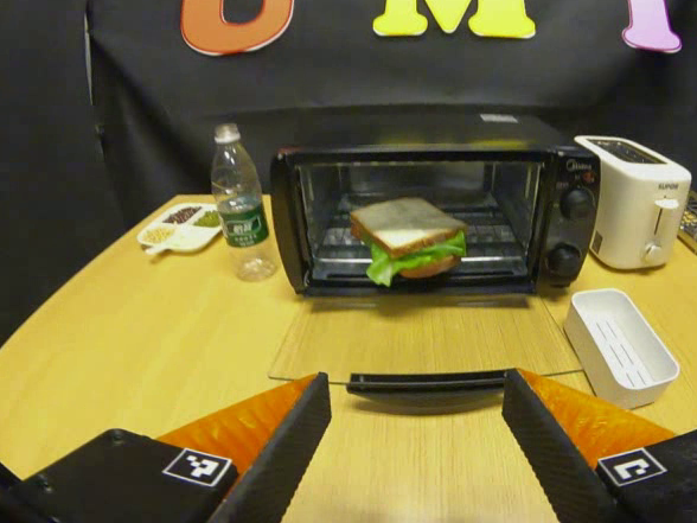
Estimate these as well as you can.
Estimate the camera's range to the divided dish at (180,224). Depth: 60.2 cm.
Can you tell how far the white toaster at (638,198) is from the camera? Depth: 33.8 cm.
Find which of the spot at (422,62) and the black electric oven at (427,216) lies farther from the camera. The spot at (422,62) is further.
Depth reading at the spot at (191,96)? It's about 70.2 cm away.
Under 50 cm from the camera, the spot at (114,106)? no
